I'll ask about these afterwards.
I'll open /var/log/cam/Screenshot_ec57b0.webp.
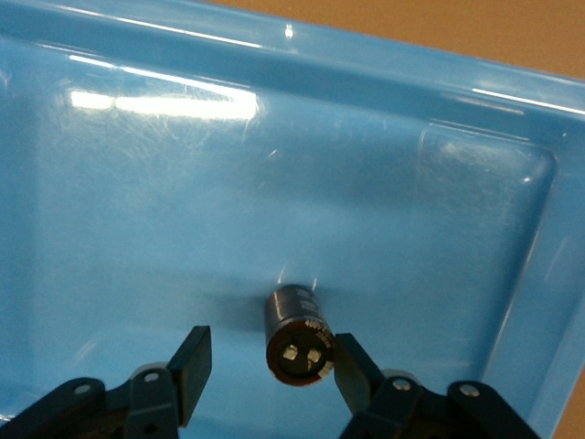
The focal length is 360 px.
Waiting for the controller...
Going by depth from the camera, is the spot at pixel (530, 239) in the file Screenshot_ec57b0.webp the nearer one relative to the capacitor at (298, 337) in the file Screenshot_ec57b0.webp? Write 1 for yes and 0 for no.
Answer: 0
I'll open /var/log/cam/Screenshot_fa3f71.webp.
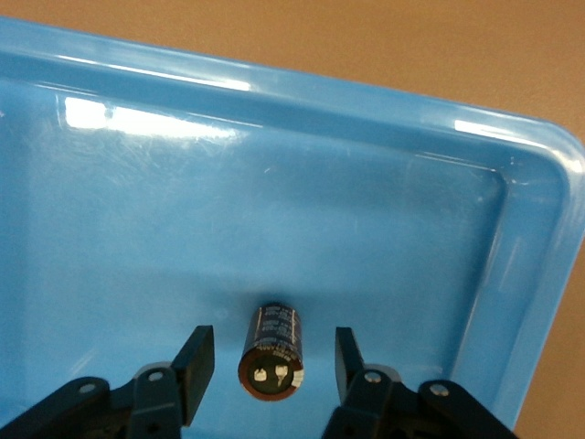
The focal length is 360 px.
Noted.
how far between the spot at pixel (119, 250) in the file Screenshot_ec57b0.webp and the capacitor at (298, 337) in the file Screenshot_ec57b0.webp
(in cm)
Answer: 10.8
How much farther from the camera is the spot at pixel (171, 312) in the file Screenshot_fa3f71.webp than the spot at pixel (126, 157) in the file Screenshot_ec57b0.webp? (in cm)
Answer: 3.0
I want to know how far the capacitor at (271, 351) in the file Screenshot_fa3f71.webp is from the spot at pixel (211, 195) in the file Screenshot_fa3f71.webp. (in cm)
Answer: 8.7
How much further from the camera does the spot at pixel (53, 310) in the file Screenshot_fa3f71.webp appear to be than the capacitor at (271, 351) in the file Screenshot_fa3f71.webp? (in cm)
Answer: 4.9
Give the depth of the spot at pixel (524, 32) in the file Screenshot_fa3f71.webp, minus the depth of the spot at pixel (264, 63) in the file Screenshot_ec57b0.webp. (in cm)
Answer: 3.3
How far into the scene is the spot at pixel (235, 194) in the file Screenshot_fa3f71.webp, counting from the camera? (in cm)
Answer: 19.1
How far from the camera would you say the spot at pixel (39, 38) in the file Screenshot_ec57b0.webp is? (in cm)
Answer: 16.1
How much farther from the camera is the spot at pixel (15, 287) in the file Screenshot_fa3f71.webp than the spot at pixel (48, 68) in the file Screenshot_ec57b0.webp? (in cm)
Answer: 3.6
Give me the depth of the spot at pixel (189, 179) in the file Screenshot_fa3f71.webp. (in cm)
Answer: 18.9
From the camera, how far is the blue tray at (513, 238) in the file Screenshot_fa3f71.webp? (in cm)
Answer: 18.8
